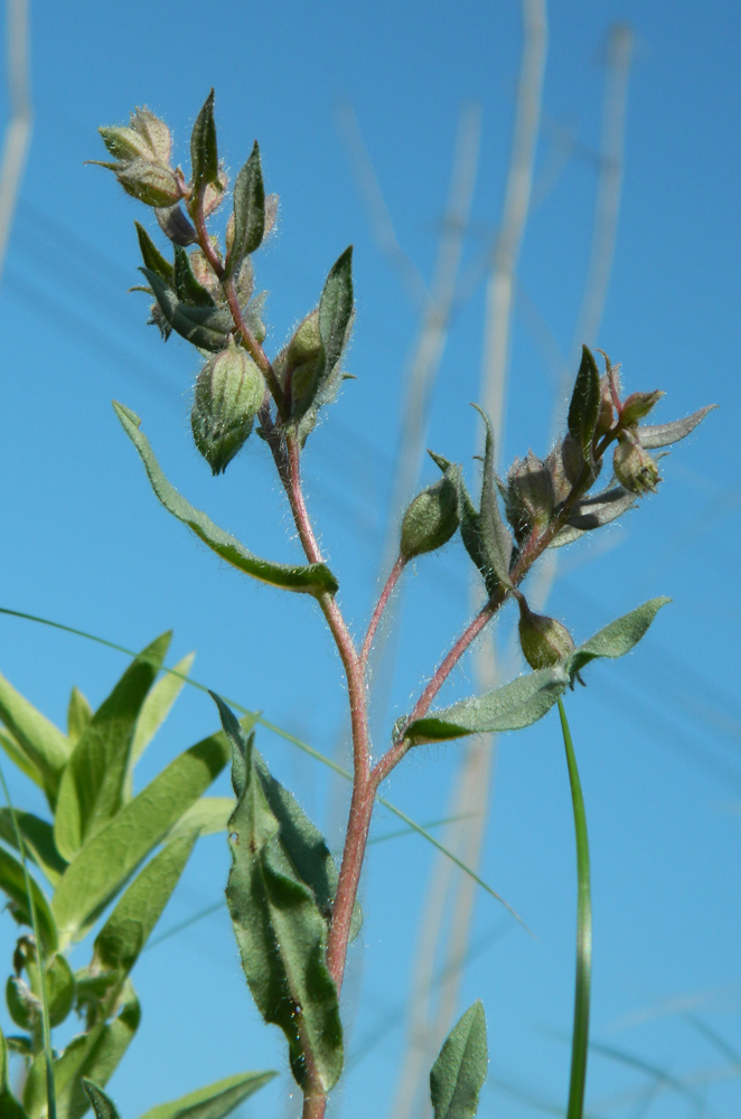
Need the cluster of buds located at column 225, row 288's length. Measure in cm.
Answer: 3.6 cm
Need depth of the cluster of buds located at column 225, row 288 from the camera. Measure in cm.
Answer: 15.9 cm
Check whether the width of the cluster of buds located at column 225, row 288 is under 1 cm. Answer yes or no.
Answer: No
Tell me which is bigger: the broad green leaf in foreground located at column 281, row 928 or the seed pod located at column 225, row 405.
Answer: The broad green leaf in foreground
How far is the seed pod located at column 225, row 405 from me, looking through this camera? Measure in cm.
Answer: 15.3 cm
